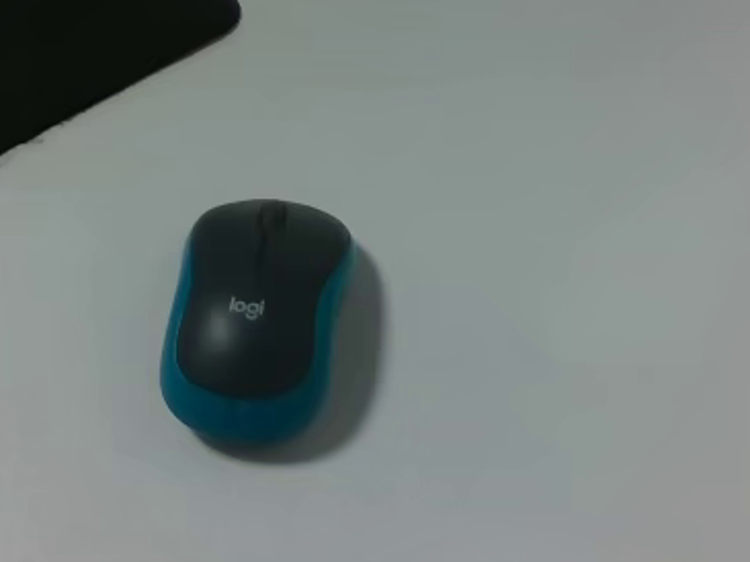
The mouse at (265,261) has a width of 5.3 centimetres.
